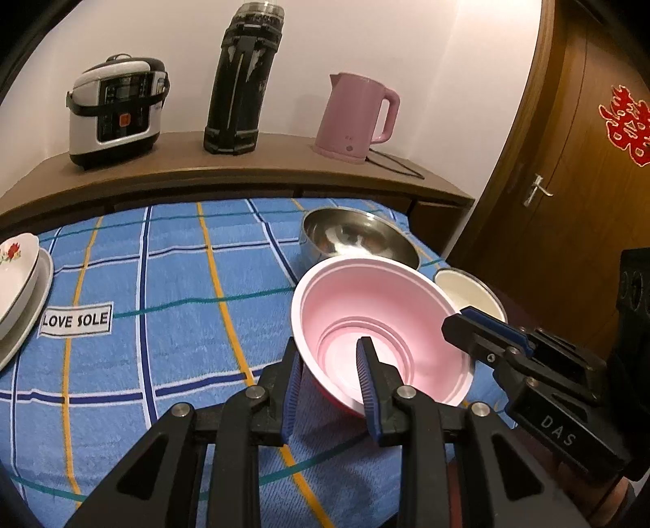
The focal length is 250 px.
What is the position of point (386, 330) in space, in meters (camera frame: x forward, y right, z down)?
(0.183, 0.045, 0.040)

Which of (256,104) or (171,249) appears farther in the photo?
(256,104)

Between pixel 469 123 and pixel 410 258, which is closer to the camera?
pixel 410 258

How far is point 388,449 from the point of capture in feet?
0.473

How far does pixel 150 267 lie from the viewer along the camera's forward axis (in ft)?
0.691

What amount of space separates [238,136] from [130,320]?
37.3cm

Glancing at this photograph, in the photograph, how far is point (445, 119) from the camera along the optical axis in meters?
0.800

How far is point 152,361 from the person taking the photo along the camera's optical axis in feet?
0.478

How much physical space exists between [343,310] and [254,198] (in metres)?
0.314

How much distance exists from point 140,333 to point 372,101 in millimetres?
635

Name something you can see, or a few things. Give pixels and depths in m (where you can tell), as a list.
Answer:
- cloth label (76, 321)
- blue checked cloth (162, 283): 0.202 m

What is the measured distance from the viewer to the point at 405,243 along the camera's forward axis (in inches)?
10.80

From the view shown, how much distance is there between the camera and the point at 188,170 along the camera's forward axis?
1.035 feet

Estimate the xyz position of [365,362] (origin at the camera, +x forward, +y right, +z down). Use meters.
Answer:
(0.100, 0.016, 0.036)

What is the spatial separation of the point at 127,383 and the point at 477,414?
0.205 meters

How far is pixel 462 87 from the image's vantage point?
0.672 m

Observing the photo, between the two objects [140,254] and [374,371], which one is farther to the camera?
[140,254]

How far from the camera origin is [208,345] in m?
0.173
